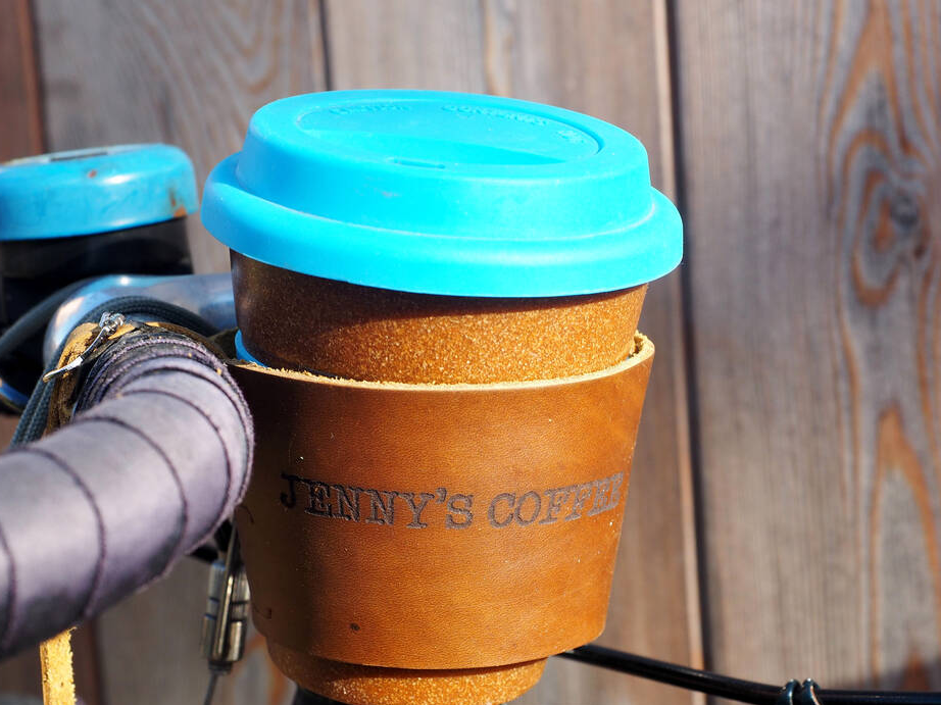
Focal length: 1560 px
Q: Give me the range from the camera to the leather strap near [435, 514]. Answer in a sentence.
A: It's 29.9 centimetres away.
Q: For this image, determine the depth of the blue silicone lid near [444, 194]. Answer in a sentence.
A: It's about 27.8 centimetres away.
Q: Between the cork coffee cup near [436, 384] and the leather strap near [435, 514], how far is it? Tell me briefly.
A: About 2.6 centimetres, straight-line.
Q: If I'm looking through this camera, how far away is pixel [326, 591]? Answer in a sentence.
A: I'd say 31.3 centimetres.
Q: Estimate the distance that separates the blue silicone lid near [444, 194] and pixel [419, 536]. Tell me briefly.
A: approx 6.7 centimetres
Q: distance camera the cork coffee cup
Tell me briefly.
A: Close to 29.2 centimetres.
Q: Is it more than 19 centimetres from the camera to pixel [419, 536]? Write 1 for yes and 0 for no.
A: 1
Q: Tell me the distance from the viewpoint to pixel [591, 259]. Tell me briefly.
A: 28.2 centimetres.
